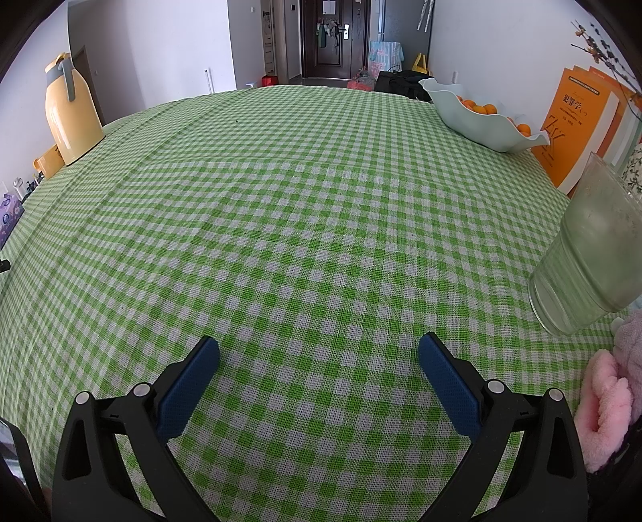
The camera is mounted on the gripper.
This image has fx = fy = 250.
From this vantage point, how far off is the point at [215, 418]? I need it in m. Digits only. 0.094
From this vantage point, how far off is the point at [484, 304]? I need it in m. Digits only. 0.128
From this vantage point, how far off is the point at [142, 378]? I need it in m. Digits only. 0.102
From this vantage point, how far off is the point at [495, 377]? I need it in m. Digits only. 0.101
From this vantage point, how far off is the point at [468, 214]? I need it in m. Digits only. 0.177
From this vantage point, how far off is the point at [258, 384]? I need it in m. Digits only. 0.106
